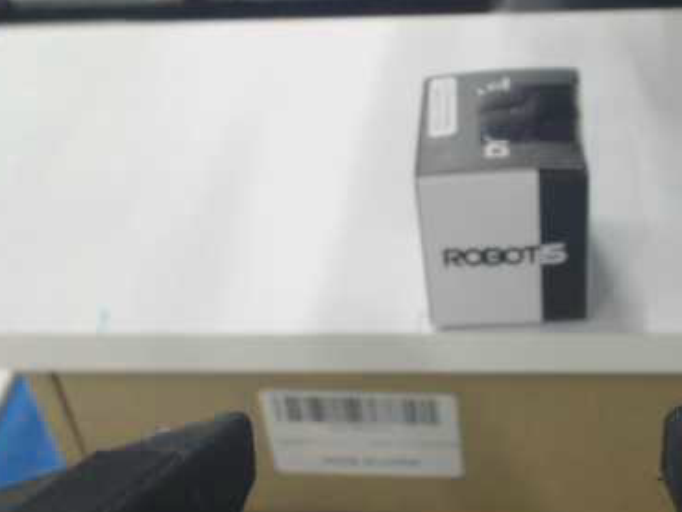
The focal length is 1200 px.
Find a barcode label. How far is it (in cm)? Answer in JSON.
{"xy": [361, 431], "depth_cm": 42.6}
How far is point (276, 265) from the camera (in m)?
0.397
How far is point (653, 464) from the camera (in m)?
0.423
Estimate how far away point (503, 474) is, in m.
0.434
